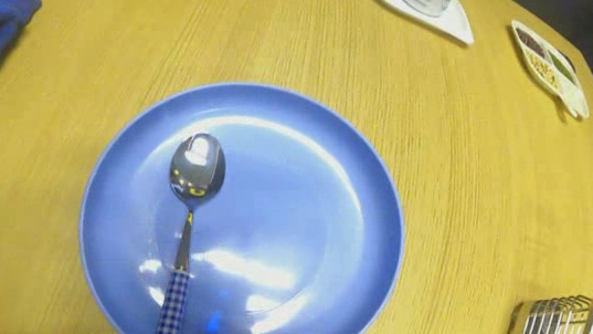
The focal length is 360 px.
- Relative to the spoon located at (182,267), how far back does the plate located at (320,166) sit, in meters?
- Depth-wise, the plate located at (320,166) exceeds the spoon located at (182,267) by 0.059 m.
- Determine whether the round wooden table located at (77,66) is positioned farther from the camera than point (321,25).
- nope
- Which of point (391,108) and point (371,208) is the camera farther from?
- Of point (391,108) and point (371,208), the one sitting further away is point (391,108).
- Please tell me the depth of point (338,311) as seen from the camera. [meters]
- In camera coordinates, point (338,311) has a depth of 0.215 m.
